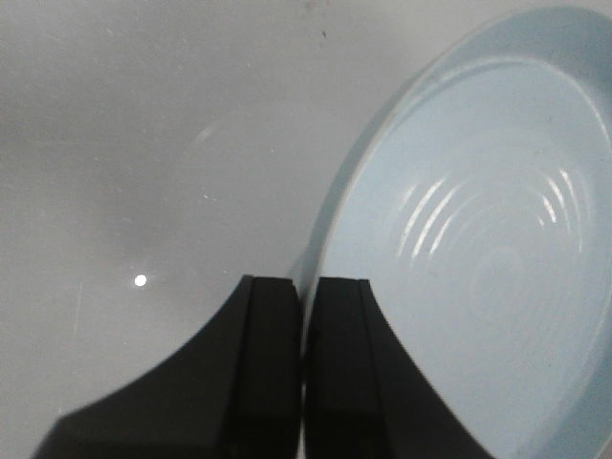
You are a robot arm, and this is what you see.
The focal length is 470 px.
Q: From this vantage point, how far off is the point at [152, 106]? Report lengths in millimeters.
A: around 207 millimeters
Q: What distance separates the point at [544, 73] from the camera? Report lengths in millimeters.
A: around 157 millimeters
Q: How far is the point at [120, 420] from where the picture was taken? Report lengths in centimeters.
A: around 6.5 centimeters
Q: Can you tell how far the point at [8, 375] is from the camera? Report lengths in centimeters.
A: around 19.3 centimeters
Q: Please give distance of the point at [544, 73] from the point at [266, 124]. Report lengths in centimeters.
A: around 12.2 centimeters
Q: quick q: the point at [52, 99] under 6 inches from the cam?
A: no
